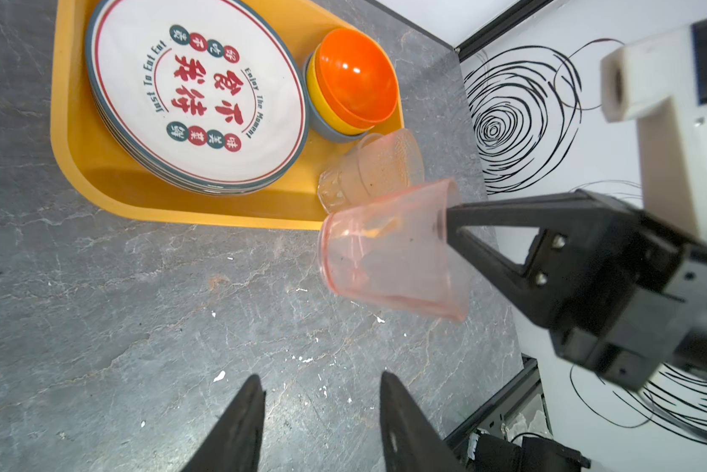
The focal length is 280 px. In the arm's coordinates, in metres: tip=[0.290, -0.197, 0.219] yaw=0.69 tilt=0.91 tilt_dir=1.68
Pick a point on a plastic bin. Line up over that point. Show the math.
Plastic bin: pixel (277, 6)
Where the gripper would land: (188, 334)
Error right in the picture ≈ 0.046 m
Error up in the picture ≈ 0.329 m
Picture right, in the arm's axes = (cos(yaw), sin(yaw)) = (cos(0.69), sin(0.69)) = (0.771, 0.637)
Picture up, in the arm's axes = (-sin(yaw), cos(yaw)) = (-0.637, 0.771)
Move = error right × picture right + error up × picture up = 0.046 × (0.771, 0.637) + 0.329 × (-0.637, 0.771) = (-0.174, 0.283) m
New position = tip + move = (0.290, -0.197) + (-0.174, 0.283) = (0.116, 0.086) m
Length of the move = √((-0.174)² + 0.283²) = 0.332 m
Lined up to begin with (within 0.02 m)? 0.332 ≥ 0.02, so no
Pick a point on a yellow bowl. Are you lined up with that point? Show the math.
Yellow bowl: pixel (316, 96)
Where the gripper would land: (188, 334)
Error right in the picture ≈ 0.098 m
Error up in the picture ≈ 0.240 m
Picture right, in the arm's axes = (cos(yaw), sin(yaw)) = (cos(0.69), sin(0.69)) = (0.771, 0.637)
Picture up, in the arm's axes = (-sin(yaw), cos(yaw)) = (-0.637, 0.771)
Move = error right × picture right + error up × picture up = 0.098 × (0.771, 0.637) + 0.240 × (-0.637, 0.771) = (-0.077, 0.247) m
New position = tip + move = (0.290, -0.197) + (-0.077, 0.247) = (0.213, 0.050) m
Length of the move = √((-0.077)² + 0.247²) = 0.259 m
Lined up (within 0.02 m)? 0.259 ≥ 0.02, so no
